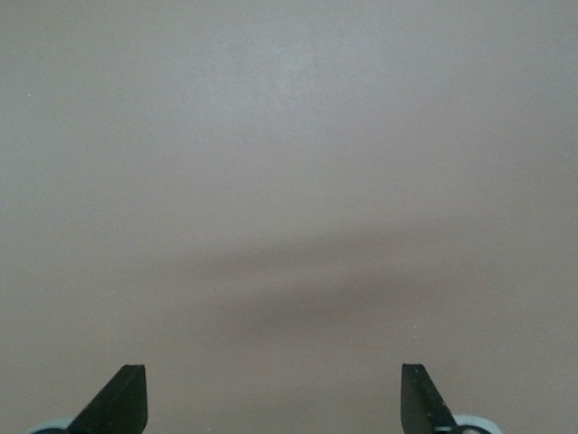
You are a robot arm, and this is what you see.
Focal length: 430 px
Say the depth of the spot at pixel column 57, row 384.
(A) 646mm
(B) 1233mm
A
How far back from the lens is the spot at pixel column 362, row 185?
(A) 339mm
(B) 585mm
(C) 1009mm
B
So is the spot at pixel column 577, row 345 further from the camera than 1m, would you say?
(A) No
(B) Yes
A
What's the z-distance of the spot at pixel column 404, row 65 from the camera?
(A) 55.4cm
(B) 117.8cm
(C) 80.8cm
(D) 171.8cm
A
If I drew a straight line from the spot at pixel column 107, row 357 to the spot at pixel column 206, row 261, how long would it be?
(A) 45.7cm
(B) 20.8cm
B
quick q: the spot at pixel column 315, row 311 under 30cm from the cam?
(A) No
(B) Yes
A
